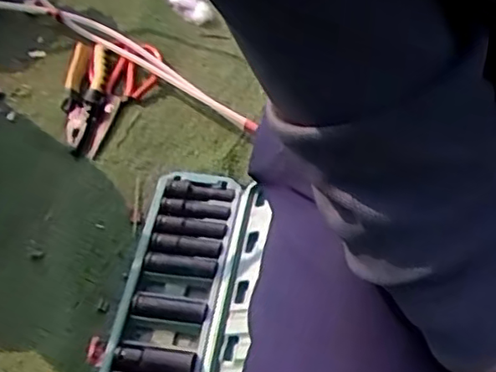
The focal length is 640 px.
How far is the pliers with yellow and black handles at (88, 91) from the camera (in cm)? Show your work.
Endpoints: (93, 44), (77, 154)
Real span ≈ 14.5 cm
Span in pixels = sqrt((93 - 77)^2 + (154 - 44)^2) = 111 px
Distance from the camera = focal length * real span / span in pixels = 640 * 14.5 / 111 = 83.6 cm
